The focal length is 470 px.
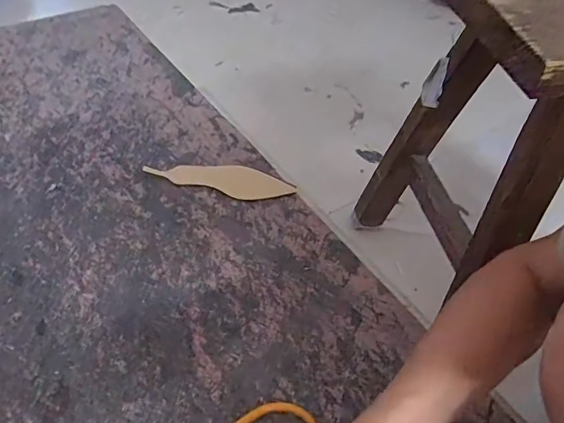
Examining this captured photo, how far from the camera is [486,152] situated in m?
1.055

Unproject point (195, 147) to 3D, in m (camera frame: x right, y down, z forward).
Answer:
(-0.165, -0.123, 0.902)

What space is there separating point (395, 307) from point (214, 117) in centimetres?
52.9

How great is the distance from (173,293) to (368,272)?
11.63 inches

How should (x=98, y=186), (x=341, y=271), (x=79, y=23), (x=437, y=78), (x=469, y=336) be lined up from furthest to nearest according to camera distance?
(x=79, y=23)
(x=98, y=186)
(x=341, y=271)
(x=437, y=78)
(x=469, y=336)

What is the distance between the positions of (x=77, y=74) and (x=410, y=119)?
0.778 m

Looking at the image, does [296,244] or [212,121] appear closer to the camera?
[296,244]

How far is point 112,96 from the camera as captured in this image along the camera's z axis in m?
1.002

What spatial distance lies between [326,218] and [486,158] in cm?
49.2

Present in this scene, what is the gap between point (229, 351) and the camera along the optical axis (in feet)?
2.056

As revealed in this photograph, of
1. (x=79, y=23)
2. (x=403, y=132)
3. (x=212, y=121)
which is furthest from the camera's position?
(x=79, y=23)

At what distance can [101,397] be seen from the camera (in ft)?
1.899

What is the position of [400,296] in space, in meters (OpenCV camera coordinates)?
(0.179, 0.128, 0.713)

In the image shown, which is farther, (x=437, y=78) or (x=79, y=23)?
(x=79, y=23)

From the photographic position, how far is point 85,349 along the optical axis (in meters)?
0.619

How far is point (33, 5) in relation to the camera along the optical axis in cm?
145.0

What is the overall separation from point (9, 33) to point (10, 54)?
4.02 inches

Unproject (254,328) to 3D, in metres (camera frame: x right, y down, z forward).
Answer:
(-0.038, 0.163, 0.654)

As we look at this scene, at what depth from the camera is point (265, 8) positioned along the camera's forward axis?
1.359m

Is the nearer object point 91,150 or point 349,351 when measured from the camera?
point 349,351

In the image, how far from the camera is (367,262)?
0.741 meters

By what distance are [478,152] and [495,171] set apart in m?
0.088

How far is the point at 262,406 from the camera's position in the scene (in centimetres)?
58.1
